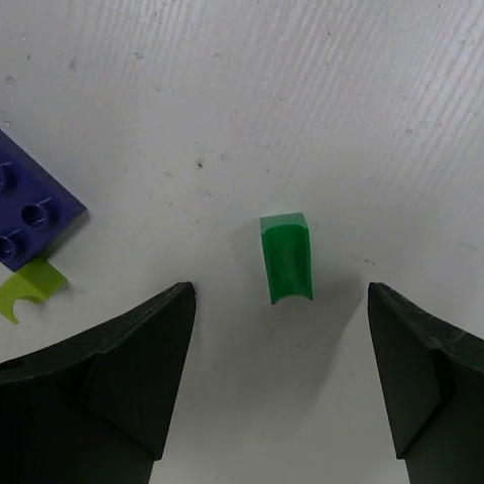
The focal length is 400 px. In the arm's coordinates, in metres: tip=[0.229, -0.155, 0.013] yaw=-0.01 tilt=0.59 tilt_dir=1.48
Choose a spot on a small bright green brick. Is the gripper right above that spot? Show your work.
Small bright green brick: pixel (36, 279)
Spot straight below the gripper: (278, 290)
Error right in the picture ≈ -0.082 m
Error up in the picture ≈ 0.010 m
Picture right, in the arm's axes = (cos(yaw), sin(yaw)) = (cos(-0.01), sin(-0.01)) = (1.000, -0.010)
Picture up, in the arm's axes = (-sin(yaw), cos(yaw)) = (0.010, 1.000)
Move = error right × picture right + error up × picture up = -0.082 × (1.000, -0.010) + 0.010 × (0.010, 1.000) = (-0.082, 0.011) m
Goal = tip + move = (0.229, -0.155) + (-0.082, 0.011) = (0.147, -0.144) m
Distance to move = √((-0.082)² + 0.011²) = 0.083 m
Lined up (within 0.02 m)? 0.083 ≥ 0.02, so no
